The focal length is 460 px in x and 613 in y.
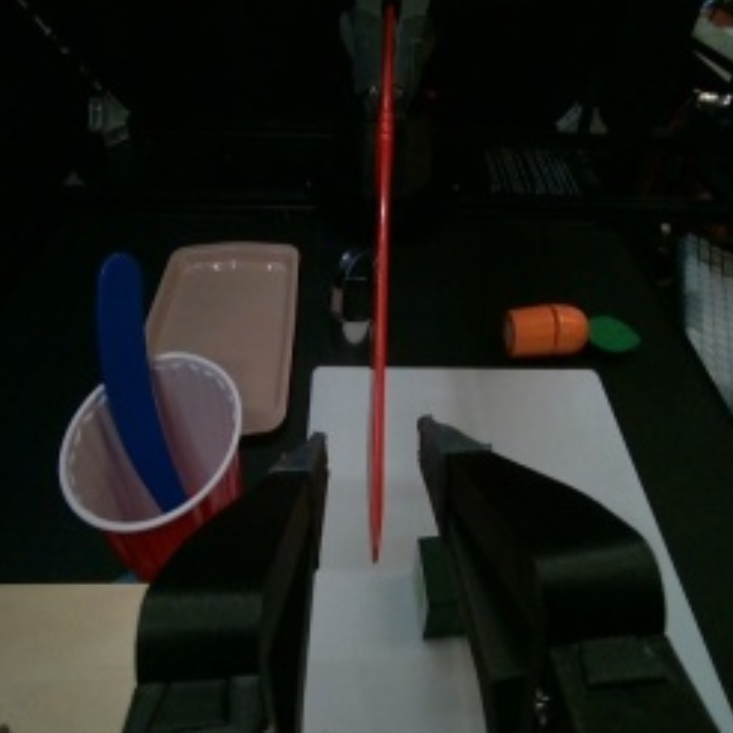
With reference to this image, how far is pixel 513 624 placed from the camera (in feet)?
0.346

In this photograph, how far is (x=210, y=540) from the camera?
85 millimetres

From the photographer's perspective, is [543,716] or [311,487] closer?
[543,716]

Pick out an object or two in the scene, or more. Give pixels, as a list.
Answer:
- orange toy food (549, 332)

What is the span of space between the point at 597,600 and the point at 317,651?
0.239 meters

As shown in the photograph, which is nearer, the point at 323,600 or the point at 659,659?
the point at 659,659

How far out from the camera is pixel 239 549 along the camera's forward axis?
3.22 inches

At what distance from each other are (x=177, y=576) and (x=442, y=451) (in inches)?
2.68

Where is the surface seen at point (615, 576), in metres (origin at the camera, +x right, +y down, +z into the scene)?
(0.039, 0.025, 0.072)

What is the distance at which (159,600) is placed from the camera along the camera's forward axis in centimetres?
7.1

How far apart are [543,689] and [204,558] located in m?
0.059

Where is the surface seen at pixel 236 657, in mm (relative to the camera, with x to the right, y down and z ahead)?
(-20, 33, 68)

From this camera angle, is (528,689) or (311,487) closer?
(528,689)

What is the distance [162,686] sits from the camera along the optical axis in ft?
0.224

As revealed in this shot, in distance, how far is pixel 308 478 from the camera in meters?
0.111

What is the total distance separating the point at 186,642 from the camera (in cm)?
6.8

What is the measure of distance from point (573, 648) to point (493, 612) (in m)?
0.038

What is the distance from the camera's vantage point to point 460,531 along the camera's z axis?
0.119 meters
